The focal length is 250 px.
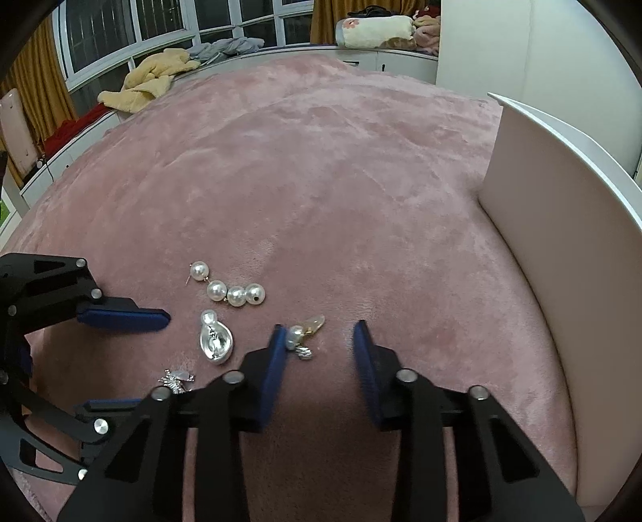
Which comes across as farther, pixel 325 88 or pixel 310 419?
pixel 325 88

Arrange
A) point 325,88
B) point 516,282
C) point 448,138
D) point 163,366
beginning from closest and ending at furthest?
point 163,366
point 516,282
point 448,138
point 325,88

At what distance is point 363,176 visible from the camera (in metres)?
0.184

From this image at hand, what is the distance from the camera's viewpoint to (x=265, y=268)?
5.51 inches

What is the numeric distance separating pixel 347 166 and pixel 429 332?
5.75 inches

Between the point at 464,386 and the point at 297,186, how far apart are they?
0.168 m

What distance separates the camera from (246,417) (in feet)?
0.206

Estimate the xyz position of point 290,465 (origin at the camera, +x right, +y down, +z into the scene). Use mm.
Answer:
(-13, 87, 81)

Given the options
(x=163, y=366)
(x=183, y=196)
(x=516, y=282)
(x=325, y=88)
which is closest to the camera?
(x=163, y=366)

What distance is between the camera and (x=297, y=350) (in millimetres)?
111

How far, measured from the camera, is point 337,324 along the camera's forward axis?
4.68 inches

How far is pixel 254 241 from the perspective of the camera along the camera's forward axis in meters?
0.150

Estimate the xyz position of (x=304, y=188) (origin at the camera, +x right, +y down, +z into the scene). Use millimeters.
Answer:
(-12, -58, 177)

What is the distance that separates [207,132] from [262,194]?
167 mm

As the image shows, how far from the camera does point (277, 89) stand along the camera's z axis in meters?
0.329

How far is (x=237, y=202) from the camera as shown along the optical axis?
16.4 cm

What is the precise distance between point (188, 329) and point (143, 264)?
2.26 inches

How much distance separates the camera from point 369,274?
13.4 cm

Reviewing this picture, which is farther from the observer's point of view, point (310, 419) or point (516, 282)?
point (516, 282)

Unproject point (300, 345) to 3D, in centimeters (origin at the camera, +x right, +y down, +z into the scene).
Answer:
(-1.0, 3.8, 11.3)

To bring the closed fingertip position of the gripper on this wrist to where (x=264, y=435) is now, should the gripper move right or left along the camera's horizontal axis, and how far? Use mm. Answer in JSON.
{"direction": "left", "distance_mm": 26}

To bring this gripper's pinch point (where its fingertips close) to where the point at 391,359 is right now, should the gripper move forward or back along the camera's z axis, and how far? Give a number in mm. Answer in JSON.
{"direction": "back", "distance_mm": 39}

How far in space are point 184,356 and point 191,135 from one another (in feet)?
0.833

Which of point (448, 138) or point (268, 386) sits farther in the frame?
point (448, 138)

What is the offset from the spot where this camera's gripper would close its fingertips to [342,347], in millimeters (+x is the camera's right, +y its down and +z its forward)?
(9, 1, -17)

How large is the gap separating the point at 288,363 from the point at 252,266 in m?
0.060

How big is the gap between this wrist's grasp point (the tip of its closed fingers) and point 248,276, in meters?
0.053
